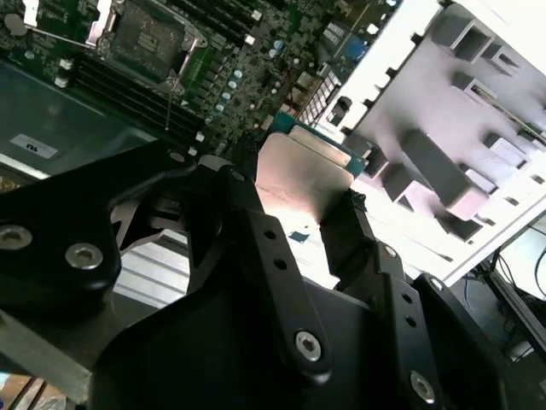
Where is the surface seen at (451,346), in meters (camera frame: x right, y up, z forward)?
(0.051, -0.040, 0.095)

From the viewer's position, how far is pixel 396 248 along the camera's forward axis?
0.501 m

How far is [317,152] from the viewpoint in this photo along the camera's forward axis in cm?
13.8

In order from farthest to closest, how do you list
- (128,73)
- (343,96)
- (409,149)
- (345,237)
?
(409,149)
(128,73)
(343,96)
(345,237)

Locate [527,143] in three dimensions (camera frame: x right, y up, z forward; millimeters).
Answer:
(308, 73, 402)

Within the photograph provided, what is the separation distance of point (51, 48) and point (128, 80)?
0.078 meters

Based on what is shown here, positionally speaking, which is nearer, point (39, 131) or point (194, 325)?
point (194, 325)

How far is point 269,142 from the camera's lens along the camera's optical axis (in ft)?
0.440

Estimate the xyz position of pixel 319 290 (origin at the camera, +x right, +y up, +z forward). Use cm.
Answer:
(1.2, -2.2, 8.6)

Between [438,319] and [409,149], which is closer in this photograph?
[438,319]

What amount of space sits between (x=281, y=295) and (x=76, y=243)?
0.136ft

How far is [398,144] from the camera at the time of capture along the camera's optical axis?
1.336 ft

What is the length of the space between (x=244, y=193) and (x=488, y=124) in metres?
0.401

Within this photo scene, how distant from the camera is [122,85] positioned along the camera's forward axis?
0.354 m

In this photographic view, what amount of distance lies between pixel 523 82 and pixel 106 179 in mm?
444

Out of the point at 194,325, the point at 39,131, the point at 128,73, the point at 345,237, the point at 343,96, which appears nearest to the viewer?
the point at 194,325

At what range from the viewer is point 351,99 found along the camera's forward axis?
21.7 cm

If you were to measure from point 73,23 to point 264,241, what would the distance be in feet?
1.177

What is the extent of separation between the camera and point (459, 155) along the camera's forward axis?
413 millimetres

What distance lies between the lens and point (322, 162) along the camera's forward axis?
5.47 inches

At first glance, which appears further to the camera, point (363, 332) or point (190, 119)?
point (190, 119)

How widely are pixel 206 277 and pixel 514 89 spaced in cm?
42.5

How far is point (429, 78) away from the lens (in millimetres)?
366
